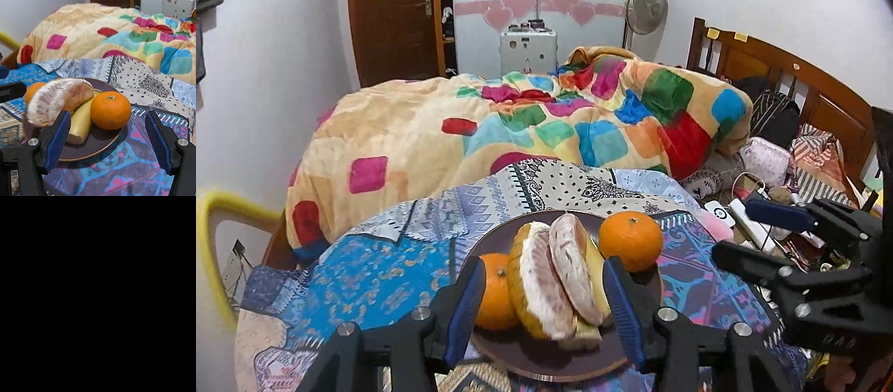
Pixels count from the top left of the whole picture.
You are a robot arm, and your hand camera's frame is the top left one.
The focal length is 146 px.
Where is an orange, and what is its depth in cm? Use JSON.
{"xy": [110, 111], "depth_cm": 20.0}
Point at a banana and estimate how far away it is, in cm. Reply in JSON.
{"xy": [83, 117], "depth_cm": 22.0}
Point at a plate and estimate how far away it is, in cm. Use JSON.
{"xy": [102, 145], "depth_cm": 19.8}
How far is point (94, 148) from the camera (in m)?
0.198
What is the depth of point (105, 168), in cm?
18.6
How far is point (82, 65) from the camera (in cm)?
47.9
